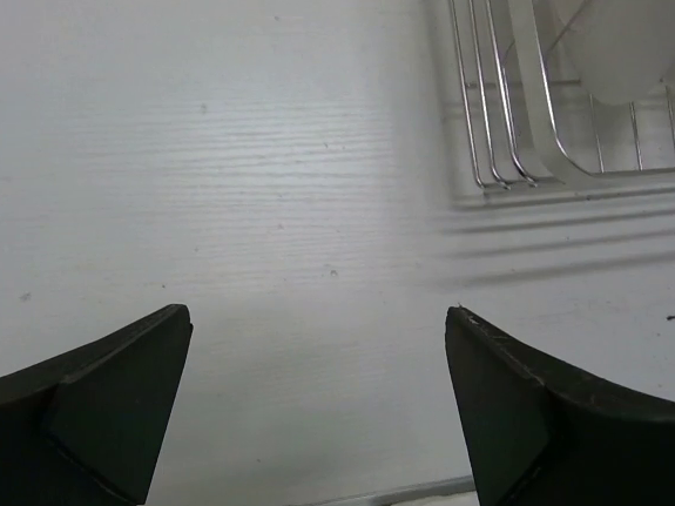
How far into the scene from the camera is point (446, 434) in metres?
0.281

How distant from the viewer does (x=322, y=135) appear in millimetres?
284

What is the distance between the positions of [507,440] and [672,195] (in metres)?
0.323

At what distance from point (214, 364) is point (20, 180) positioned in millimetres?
146

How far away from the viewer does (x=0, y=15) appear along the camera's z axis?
0.837ft

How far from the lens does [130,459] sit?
107 millimetres

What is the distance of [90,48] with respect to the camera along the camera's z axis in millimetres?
263

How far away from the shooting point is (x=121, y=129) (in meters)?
0.261

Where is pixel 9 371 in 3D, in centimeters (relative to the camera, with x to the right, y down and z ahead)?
(-17.3, 6.3, 23.7)

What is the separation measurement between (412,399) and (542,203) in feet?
0.513

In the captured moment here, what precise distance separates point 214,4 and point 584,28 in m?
0.209

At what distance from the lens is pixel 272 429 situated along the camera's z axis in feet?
0.855

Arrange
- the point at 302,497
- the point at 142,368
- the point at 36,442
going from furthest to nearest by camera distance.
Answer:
the point at 302,497, the point at 142,368, the point at 36,442

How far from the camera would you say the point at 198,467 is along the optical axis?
251 millimetres

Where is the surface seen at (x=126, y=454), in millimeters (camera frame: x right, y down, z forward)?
(-49, 47, 104)

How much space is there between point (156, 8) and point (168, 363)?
0.764ft

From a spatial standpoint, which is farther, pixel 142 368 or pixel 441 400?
pixel 441 400

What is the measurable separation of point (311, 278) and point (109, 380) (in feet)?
0.592

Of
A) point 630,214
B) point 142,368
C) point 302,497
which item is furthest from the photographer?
point 630,214

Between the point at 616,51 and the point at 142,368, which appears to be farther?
the point at 616,51

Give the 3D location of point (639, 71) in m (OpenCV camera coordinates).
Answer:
(0.148, -0.089, 0.228)

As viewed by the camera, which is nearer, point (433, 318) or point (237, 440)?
point (237, 440)

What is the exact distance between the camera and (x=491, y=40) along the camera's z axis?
312 mm
